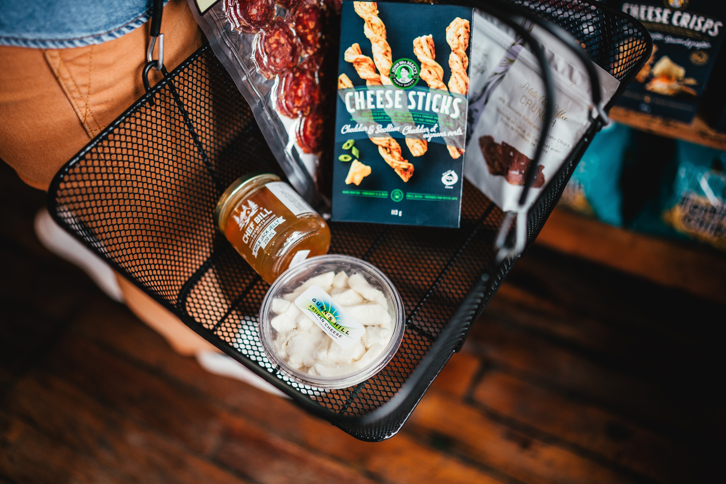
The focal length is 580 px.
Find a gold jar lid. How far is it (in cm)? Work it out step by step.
Pixel: (239, 194)
Opposite edges: (214, 216), (265, 173)
Size in the image = sqrt((265 - 214)^2 + (216 - 173)^2) = 67 px
True size ≈ 5.7 cm
Distance from the camera = focal length * true size / size in the image = 580 * 5.7 / 67 = 49.3 cm
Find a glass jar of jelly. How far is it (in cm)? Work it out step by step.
Pixel: (271, 224)
Opposite edges: (224, 192), (320, 255)
Size in the image = sqrt((320 - 224)^2 + (255 - 192)^2) = 115 px
True size ≈ 9.5 cm
Distance from the camera = focal length * true size / size in the image = 580 * 9.5 / 115 = 47.9 cm
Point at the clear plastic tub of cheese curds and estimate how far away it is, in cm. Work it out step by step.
Pixel: (332, 321)
Opposite edges: (260, 333), (403, 310)
Size in the image = sqrt((403 - 260)^2 + (333 - 310)^2) = 145 px
True size ≈ 11.3 cm
Distance from the camera = focal length * true size / size in the image = 580 * 11.3 / 145 = 45.2 cm
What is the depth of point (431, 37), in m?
0.468
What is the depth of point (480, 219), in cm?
54.1
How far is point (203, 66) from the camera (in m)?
0.474
